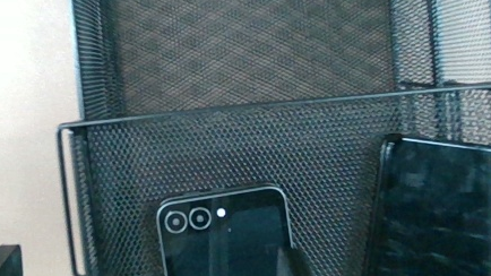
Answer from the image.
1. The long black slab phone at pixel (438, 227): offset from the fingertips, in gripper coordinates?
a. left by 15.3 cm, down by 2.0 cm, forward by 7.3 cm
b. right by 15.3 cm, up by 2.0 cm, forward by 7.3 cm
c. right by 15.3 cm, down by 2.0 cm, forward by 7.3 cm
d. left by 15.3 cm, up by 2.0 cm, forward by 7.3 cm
c
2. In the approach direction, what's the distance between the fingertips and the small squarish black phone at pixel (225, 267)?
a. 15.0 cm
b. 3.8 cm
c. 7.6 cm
c
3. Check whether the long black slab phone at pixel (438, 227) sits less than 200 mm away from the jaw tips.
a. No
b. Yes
b
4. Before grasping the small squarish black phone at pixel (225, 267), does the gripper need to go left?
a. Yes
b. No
b
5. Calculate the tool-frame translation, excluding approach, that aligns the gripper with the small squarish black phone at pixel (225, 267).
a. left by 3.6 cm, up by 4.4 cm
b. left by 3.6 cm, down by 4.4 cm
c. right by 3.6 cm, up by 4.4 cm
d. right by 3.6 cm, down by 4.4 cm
d
